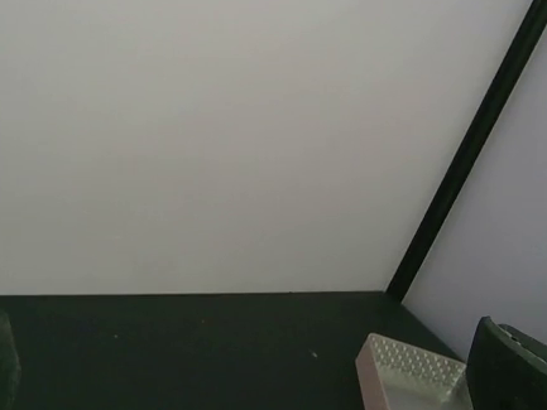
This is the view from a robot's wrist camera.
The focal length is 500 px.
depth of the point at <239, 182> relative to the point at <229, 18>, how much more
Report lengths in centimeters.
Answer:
It's 14.1 cm deeper.
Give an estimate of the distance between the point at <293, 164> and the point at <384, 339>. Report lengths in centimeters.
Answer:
Looks like 30.5 cm.
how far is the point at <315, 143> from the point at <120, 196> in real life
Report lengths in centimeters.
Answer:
I'd say 31.7 cm.
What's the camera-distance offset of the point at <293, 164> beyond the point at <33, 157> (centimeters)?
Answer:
20.8 cm.
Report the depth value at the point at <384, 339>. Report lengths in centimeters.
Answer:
It's about 77.8 cm away.
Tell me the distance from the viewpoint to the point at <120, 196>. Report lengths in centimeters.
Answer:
Close to 68.1 cm.
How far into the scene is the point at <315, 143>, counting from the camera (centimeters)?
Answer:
I'd say 80.2 cm.
